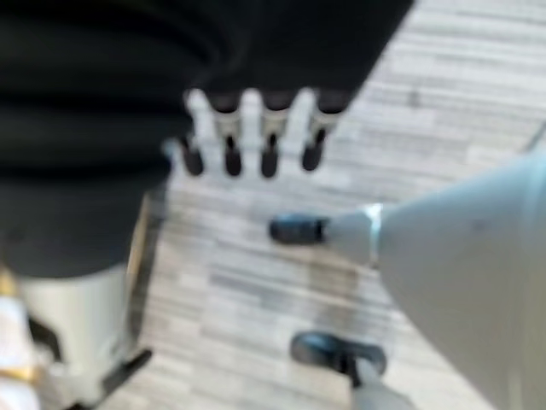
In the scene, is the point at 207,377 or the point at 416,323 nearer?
the point at 416,323

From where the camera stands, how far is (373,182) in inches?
21.91

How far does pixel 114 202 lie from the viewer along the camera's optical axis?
7.3cm

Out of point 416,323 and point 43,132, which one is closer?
point 43,132

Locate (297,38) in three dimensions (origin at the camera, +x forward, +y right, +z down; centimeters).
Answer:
(6.7, 0.9, -4.5)

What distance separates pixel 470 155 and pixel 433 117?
10.3 cm

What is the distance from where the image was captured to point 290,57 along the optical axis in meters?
0.073

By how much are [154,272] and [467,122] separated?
0.730 metres

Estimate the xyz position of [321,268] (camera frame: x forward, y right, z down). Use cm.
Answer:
(56.7, 12.7, 10.7)

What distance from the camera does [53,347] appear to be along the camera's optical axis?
0.361ft

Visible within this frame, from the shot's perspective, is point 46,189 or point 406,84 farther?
point 406,84

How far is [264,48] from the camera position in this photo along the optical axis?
0.227 ft

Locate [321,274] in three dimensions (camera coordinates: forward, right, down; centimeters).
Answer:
(56.6, 12.7, 11.9)

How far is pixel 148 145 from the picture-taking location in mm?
68

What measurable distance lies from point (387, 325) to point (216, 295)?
36.1 cm

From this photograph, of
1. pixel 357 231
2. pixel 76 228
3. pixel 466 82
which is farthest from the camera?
pixel 466 82

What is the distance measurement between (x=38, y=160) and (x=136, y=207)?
0.093ft

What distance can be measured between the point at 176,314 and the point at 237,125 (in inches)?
22.64

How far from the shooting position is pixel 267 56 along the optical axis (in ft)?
0.239

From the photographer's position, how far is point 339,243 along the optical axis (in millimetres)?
334

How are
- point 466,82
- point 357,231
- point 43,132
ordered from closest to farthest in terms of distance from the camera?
1. point 43,132
2. point 357,231
3. point 466,82

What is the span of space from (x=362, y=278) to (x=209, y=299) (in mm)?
332

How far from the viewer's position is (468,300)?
0.293 feet
